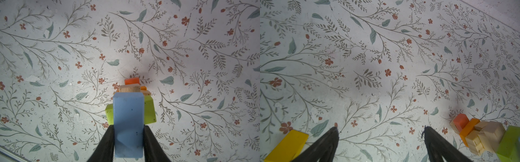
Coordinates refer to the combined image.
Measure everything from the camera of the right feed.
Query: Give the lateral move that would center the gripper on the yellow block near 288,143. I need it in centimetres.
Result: 14.5 centimetres to the left
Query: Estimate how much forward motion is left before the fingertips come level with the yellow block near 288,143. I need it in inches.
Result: 1.0 inches
